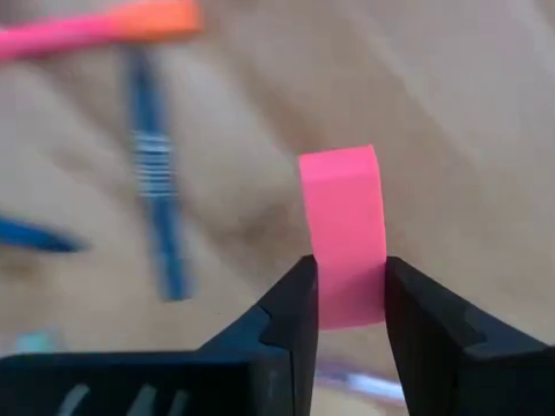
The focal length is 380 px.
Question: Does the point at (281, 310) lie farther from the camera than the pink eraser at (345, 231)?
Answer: No

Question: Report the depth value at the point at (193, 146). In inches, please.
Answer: 5.5 inches

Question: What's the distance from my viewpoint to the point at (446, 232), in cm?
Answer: 13.0 centimetres

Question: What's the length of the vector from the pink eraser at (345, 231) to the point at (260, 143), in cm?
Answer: 5.3 centimetres

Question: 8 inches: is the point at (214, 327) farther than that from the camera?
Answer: No

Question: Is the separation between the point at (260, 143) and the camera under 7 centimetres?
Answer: No

